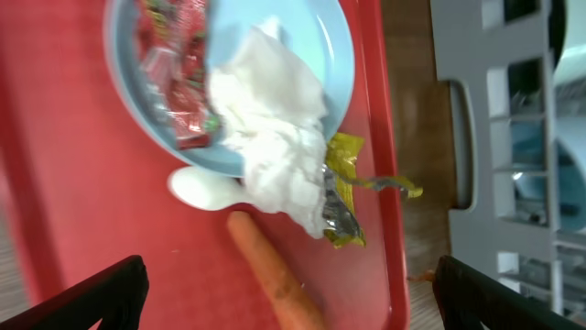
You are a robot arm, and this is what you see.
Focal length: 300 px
Edge to edge, how wide is the white spoon seen at (211, 192), in m? Tell me briefly. -> Approximately 0.029 m.
I need the actual distance from the light blue round plate seen at (316, 31) to the white spoon seen at (211, 192), not the on-screen one. In m, please. Tell me briefly. -> Approximately 0.164 m.
